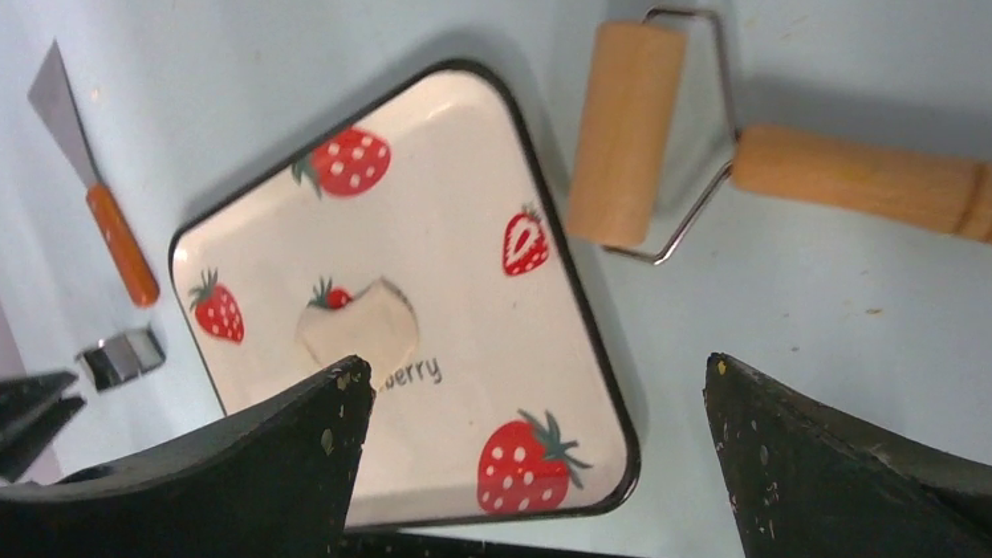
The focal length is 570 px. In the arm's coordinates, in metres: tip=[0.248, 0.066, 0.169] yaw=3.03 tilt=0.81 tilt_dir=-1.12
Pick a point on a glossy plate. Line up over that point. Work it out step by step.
Glossy plate: at (407, 203)
Spot straight below the gripper: (690, 272)
Gap right in the picture ~ -0.173 m
Gap up in the picture ~ 0.029 m
Picture right, in the arm's axes = (cos(yaw), sin(yaw)) = (cos(3.03), sin(3.03)) = (-0.994, 0.111)
Picture up, in the arm's axes = (-sin(yaw), cos(yaw)) = (-0.111, -0.994)
Move = gap right * picture right + gap up * picture up = -0.173 * (-0.994, 0.111) + 0.029 * (-0.111, -0.994) = (0.169, -0.048) m
Goal = tip + move = (0.248, 0.066) + (0.169, -0.048) = (0.417, 0.018) m
Length of the move = sqrt(0.169**2 + (-0.048)**2) = 0.176 m
Lined up already (within 0.02 m)? 0.176 >= 0.02, so no
